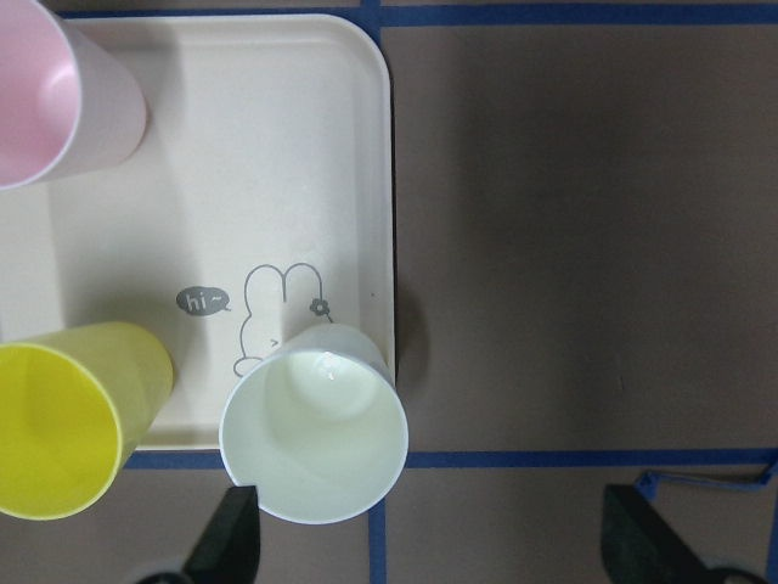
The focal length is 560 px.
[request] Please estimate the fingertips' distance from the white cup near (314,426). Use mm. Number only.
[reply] 159
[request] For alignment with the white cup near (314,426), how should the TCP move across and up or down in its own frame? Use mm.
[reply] 56 left, 32 down
